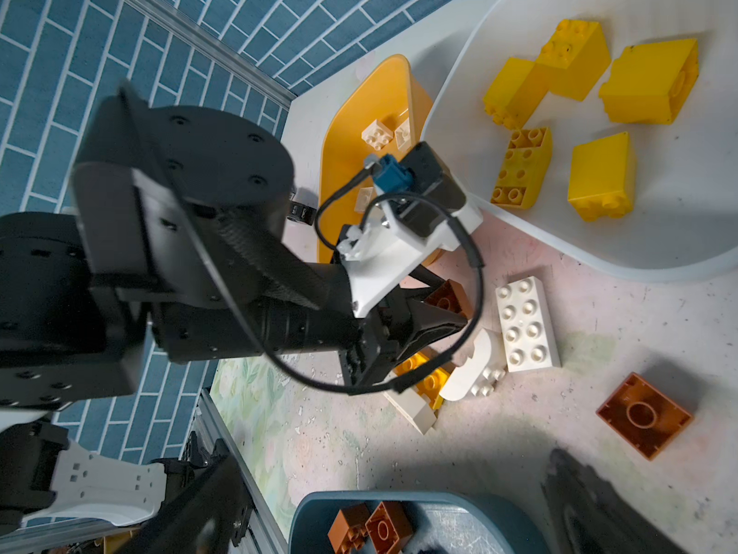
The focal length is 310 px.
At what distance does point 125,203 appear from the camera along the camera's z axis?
10.4cm

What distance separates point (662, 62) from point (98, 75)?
2.774 ft

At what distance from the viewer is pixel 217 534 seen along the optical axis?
0.266 ft

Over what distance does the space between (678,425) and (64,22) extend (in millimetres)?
957

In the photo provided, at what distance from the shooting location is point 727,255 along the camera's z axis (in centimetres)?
12.3

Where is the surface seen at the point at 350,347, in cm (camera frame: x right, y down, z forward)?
(-1.1, 4.1, 19.1)

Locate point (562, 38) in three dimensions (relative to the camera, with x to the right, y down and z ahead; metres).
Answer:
(0.149, -0.172, 0.237)

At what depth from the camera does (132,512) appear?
407 millimetres

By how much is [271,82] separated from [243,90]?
0.220 ft

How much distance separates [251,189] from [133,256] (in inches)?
1.91

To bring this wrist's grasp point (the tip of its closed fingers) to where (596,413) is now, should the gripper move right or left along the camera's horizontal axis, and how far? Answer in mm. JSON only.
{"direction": "right", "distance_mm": 132}

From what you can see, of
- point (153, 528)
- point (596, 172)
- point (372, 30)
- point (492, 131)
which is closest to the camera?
point (153, 528)

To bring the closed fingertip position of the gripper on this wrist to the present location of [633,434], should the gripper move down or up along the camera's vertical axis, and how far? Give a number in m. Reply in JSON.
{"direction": "down", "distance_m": 0.030}

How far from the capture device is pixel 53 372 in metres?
0.117

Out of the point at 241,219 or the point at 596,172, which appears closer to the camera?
the point at 241,219

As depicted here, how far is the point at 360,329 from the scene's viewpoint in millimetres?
184

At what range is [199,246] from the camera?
10.7 centimetres

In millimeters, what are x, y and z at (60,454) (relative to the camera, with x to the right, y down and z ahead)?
(-306, 165, 322)

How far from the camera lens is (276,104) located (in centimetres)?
81.3

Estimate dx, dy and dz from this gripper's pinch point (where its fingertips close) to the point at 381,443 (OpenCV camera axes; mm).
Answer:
(10, 113, 235)

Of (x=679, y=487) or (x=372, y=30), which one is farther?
(x=372, y=30)

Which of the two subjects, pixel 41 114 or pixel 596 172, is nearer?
pixel 596 172

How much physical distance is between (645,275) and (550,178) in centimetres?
13.5

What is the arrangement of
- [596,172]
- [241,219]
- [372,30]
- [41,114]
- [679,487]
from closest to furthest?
[241,219], [679,487], [596,172], [372,30], [41,114]

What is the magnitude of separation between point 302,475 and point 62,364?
1.225 feet

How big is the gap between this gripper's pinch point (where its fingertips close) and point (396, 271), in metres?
0.091

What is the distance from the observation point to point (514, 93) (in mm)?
266
